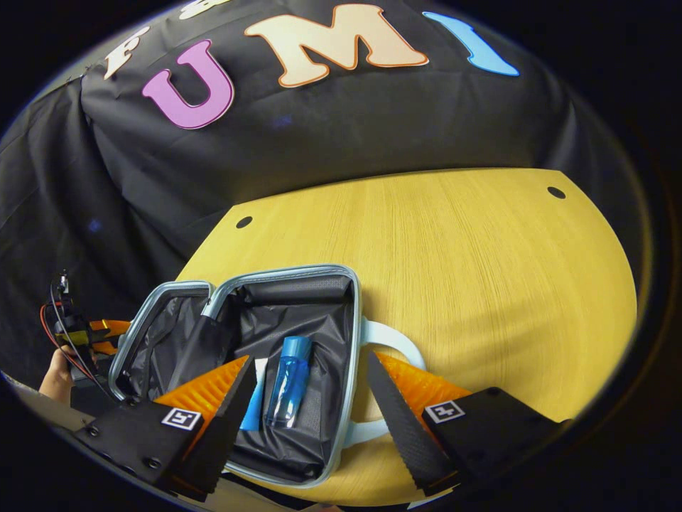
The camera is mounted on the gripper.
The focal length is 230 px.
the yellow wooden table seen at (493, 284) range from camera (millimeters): 296
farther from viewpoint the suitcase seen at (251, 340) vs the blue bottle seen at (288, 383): suitcase
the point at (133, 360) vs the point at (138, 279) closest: point at (133, 360)
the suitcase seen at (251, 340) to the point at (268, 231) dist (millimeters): 321
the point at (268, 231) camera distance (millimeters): 538
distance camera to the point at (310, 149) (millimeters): 543
